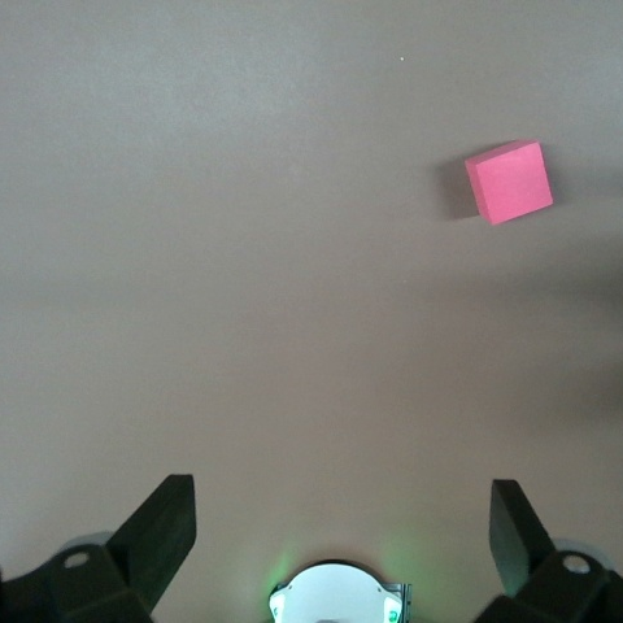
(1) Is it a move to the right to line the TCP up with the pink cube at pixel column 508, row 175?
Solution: yes
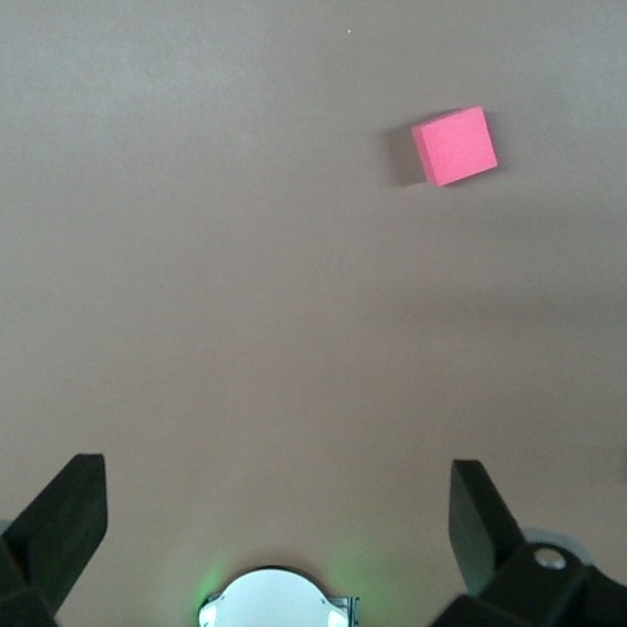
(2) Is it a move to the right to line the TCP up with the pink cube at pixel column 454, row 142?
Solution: yes
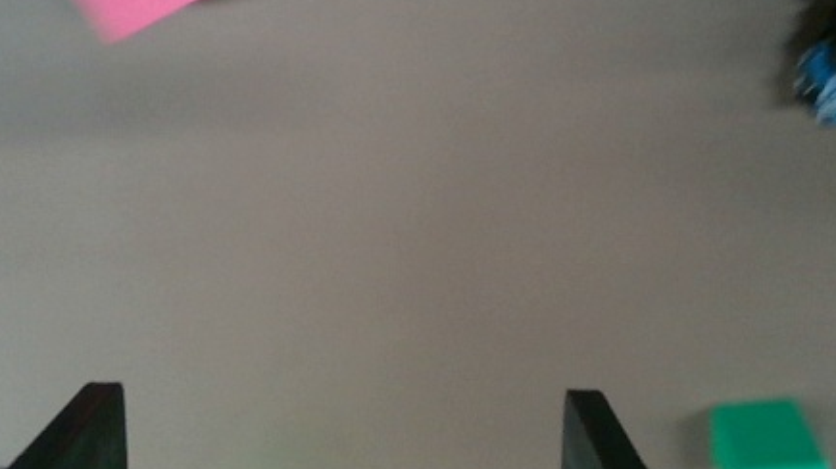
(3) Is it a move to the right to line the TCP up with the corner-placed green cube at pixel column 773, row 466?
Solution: yes
